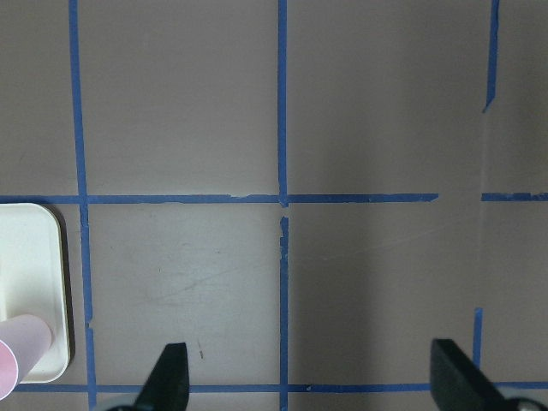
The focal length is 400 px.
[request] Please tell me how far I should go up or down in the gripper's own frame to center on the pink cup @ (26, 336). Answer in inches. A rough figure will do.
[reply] Move the gripper 5 in down.
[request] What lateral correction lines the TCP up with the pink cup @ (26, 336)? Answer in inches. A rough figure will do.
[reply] That's 12 in to the left.
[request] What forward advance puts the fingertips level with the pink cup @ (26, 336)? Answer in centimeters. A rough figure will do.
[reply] It's 27 cm.
